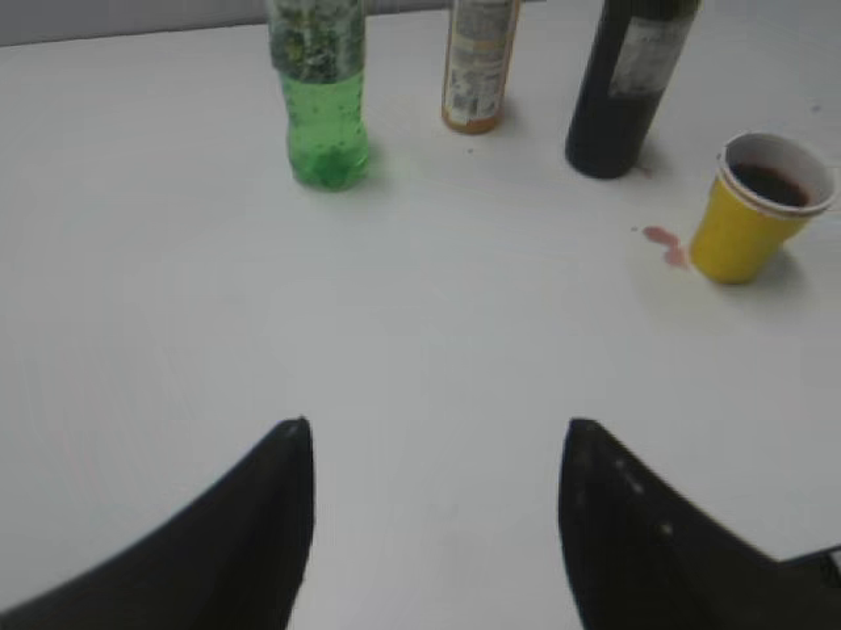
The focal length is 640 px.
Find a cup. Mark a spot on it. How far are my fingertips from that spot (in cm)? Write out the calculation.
Where the fingertips would meet: at (436, 470), depth: about 12.0 cm
Cup: at (760, 211), depth: about 38.5 cm
Ahead = object depth - fingertip depth = 38.5 - 12.0 = 26.5 cm
Right of the fingertips: about 19.7 cm
Down from the fingertips: about -8.2 cm
Straight-line distance = sqrt(ahead^2 + right^2 + down^2) = sqrt(26.5^2 + 19.7^2 + (-8.2)^2) = 34.0 cm
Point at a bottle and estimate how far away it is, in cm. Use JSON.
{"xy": [628, 85], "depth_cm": 43.8}
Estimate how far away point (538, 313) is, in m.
0.419
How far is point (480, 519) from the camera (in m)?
0.333
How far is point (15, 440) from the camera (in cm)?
34.3
